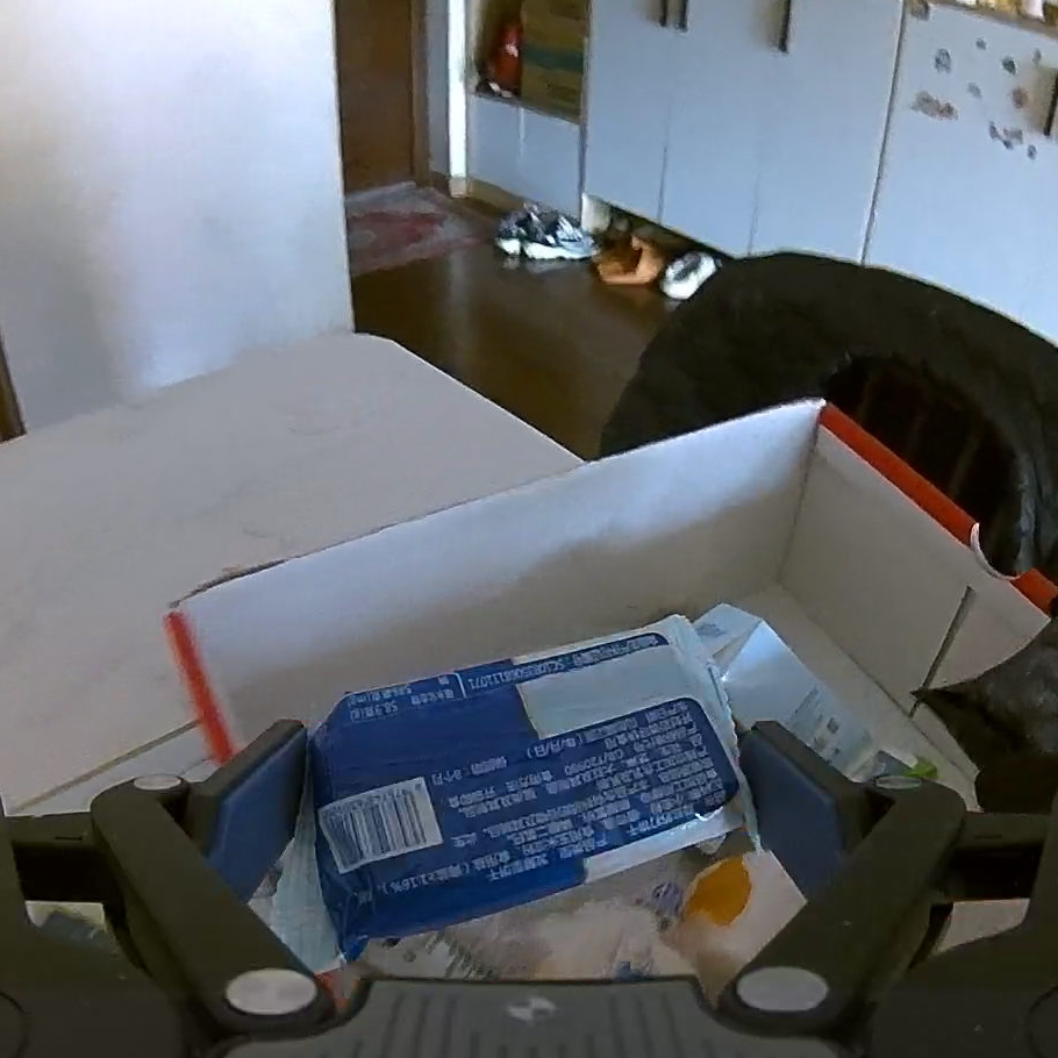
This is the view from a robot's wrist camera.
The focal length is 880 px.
(1) Can you estimate how long the blue tissue pack is, in cm? Leave out the unit.
Solution: 7.2
